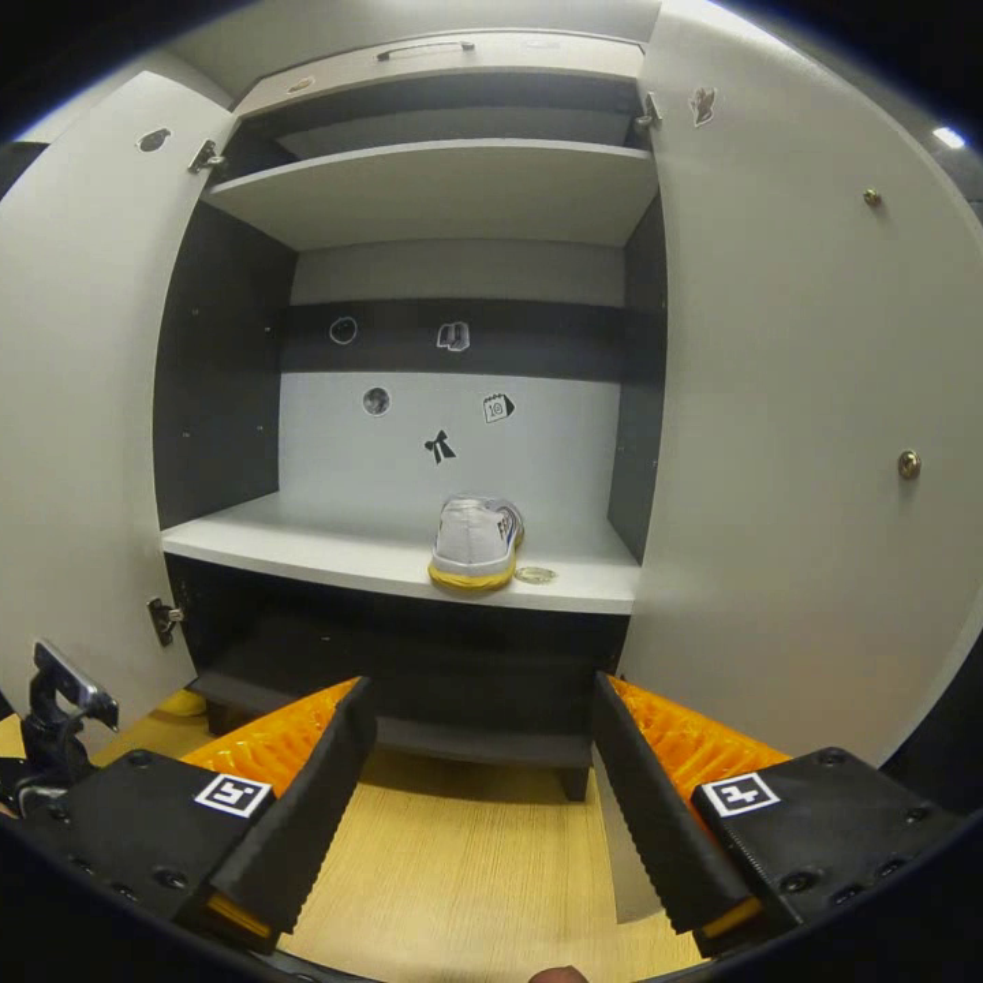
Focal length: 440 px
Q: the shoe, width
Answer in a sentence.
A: I'd put it at 6.2 cm.
